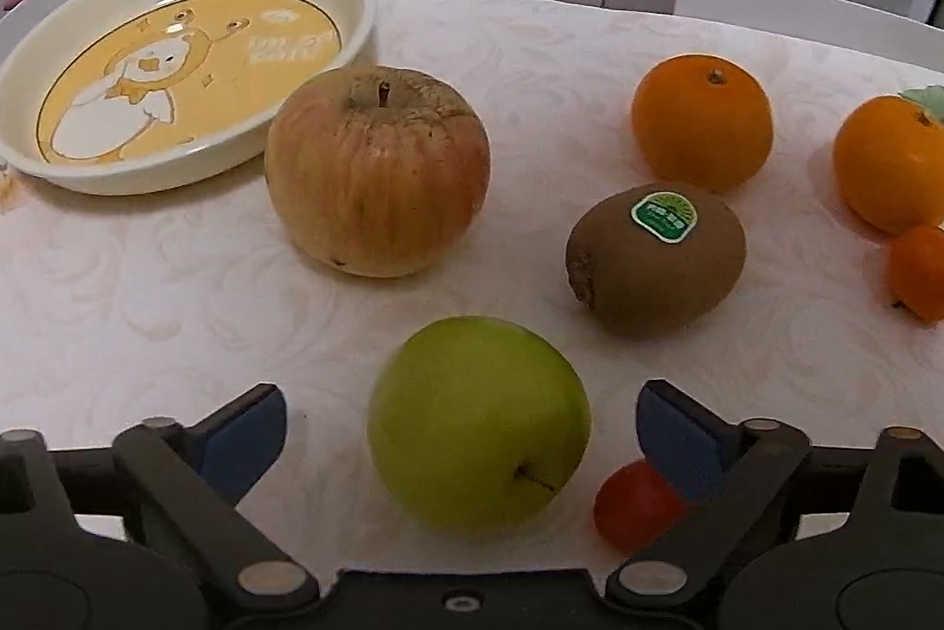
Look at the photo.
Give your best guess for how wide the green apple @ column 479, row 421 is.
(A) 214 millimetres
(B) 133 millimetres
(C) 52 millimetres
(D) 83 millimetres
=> (C) 52 millimetres
